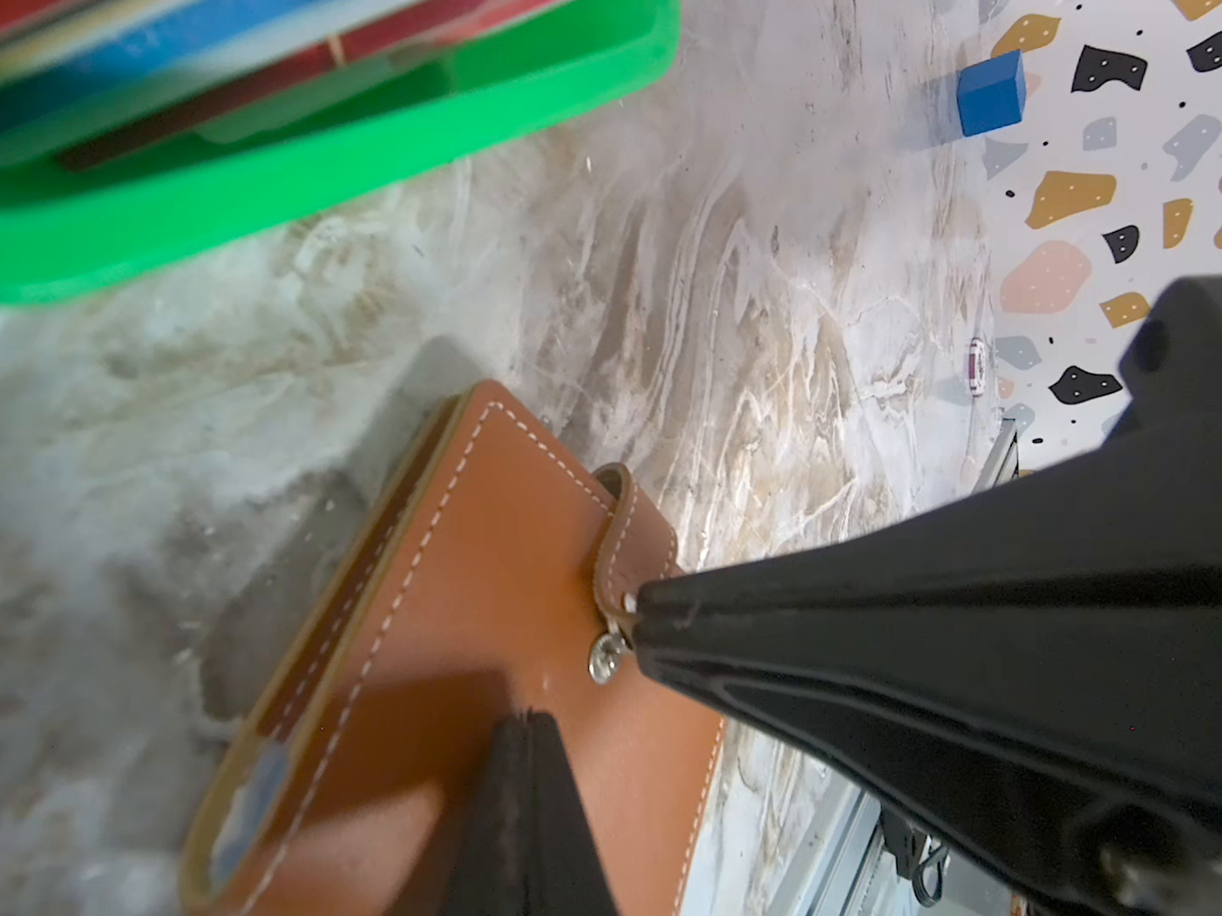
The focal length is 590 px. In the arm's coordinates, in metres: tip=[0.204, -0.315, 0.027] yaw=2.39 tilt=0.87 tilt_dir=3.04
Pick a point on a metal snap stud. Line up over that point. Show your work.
Metal snap stud: pixel (606, 657)
Spot straight below the gripper: (446, 718)
Error right in the picture ≈ 0.025 m
Error up in the picture ≈ 0.008 m
Picture right, in the arm's axes = (cos(yaw), sin(yaw)) = (cos(2.39), sin(2.39)) = (-0.731, 0.683)
Picture up, in the arm's axes = (-sin(yaw), cos(yaw)) = (-0.683, -0.731)
Move = error right × picture right + error up × picture up = 0.025 × (-0.731, 0.683) + 0.008 × (-0.683, -0.731) = (-0.024, 0.011) m
Target = tip + move = (0.204, -0.315) + (-0.024, 0.011) = (0.180, -0.304) m
Length of the move = √((-0.024)² + 0.011²) = 0.026 m
Already lined up (within 0.02 m)? 0.026 ≥ 0.02, so no
